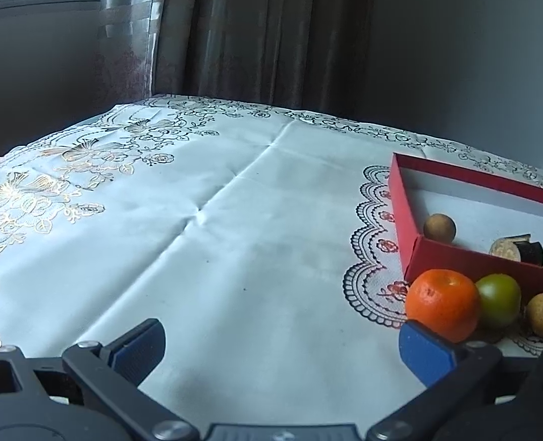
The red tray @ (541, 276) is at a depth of 7.9 inches.
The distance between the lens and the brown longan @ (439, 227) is 10.6 inches.
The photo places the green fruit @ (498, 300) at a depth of 7.4 inches.
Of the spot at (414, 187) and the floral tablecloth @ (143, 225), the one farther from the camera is the spot at (414, 187).
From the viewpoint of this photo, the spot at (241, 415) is 5.6 inches away.
